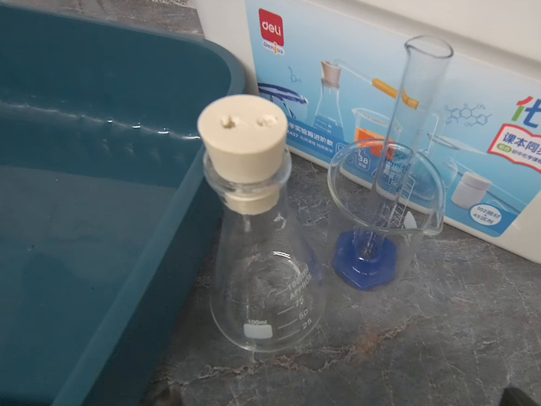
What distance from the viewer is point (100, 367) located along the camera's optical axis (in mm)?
106

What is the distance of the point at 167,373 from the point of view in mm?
172

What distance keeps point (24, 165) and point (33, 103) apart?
0.052 m

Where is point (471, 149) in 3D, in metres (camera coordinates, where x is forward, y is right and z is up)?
(0.157, 0.109, 0.028)

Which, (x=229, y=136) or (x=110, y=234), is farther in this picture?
(x=110, y=234)

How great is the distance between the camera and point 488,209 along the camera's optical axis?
0.577 feet

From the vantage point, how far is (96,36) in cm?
24.6

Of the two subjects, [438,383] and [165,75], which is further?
[165,75]

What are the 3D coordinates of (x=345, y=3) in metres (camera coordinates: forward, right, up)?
(0.146, 0.035, 0.084)

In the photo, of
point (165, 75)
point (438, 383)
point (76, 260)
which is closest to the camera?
point (438, 383)

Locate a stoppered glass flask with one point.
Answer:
(265, 283)

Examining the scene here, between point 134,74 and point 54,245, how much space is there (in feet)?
0.382

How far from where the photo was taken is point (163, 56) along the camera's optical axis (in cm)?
23.8

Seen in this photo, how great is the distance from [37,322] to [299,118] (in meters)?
0.182

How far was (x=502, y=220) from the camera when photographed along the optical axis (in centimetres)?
17.5

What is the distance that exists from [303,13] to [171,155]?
146 millimetres

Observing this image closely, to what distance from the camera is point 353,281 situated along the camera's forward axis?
18.7cm

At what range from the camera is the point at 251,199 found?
109mm
